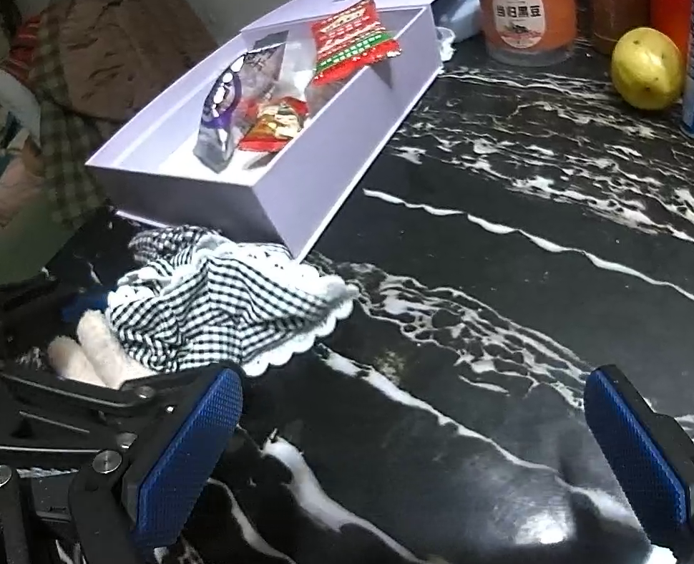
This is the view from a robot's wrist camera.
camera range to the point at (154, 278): 19.2 centimeters
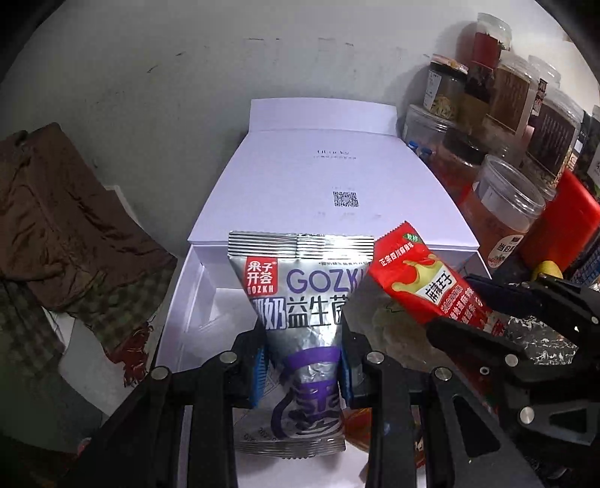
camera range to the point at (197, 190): 47.1 centimeters
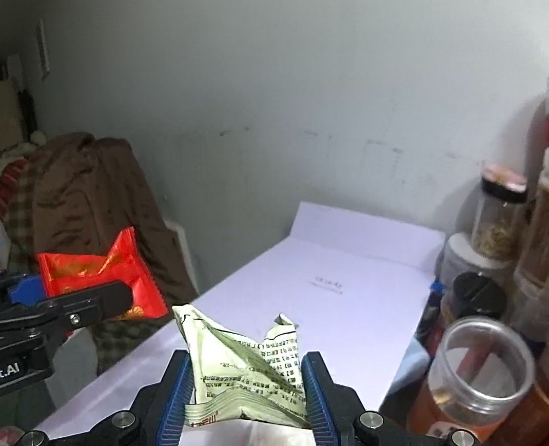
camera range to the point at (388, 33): 32.4 centimeters
